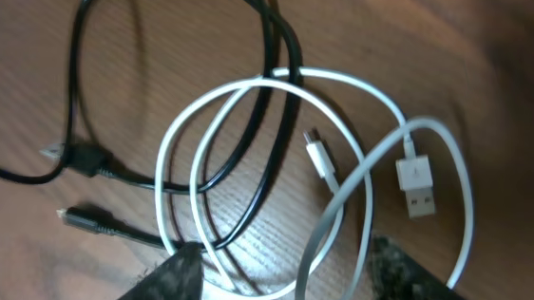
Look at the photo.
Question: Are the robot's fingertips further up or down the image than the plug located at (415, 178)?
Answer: down

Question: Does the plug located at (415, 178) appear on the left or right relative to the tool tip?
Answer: right

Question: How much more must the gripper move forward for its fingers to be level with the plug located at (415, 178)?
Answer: 2 inches

